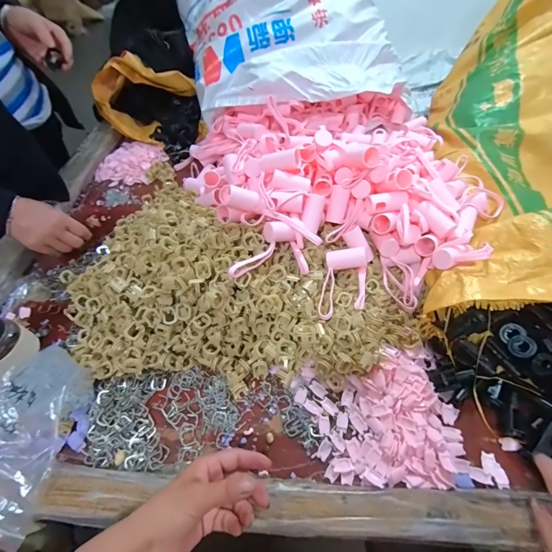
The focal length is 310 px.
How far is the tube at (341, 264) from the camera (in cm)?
46.8
